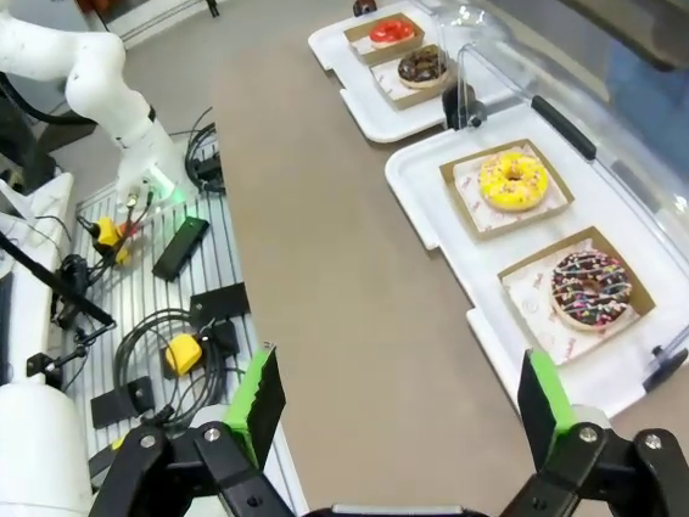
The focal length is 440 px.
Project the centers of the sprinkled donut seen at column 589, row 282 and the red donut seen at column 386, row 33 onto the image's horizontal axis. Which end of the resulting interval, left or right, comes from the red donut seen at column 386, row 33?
left
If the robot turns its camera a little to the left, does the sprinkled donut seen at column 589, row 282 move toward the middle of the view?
no
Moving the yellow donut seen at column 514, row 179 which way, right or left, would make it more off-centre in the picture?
right
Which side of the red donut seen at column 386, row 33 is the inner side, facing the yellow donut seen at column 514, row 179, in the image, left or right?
right
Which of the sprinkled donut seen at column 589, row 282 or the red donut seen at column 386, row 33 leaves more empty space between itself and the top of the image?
the sprinkled donut
